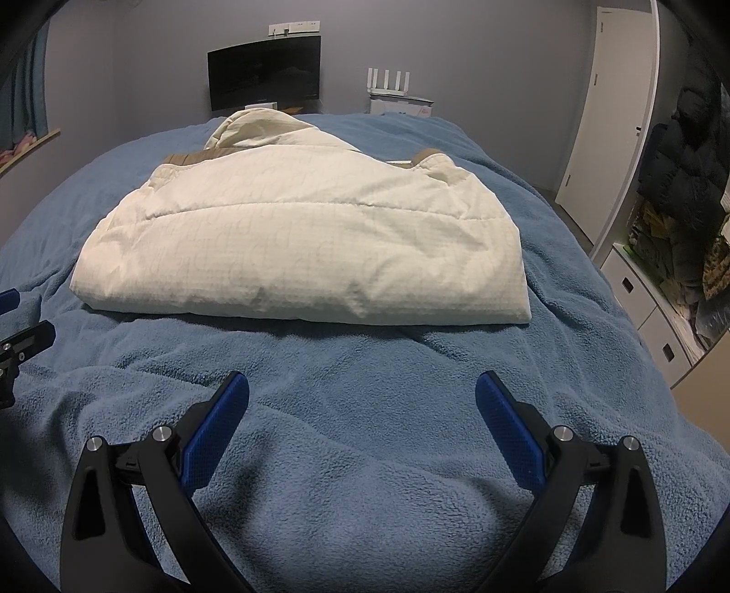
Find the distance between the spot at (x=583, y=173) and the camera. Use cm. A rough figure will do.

roughly 159 cm

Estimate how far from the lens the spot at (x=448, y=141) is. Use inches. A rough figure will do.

roughly 26 in

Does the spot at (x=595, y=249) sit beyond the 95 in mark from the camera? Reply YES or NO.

NO

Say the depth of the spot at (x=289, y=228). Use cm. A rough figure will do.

roughly 25 cm

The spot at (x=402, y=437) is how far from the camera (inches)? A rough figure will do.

roughly 7 in

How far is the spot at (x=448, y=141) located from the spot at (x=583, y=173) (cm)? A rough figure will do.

roughly 188 cm

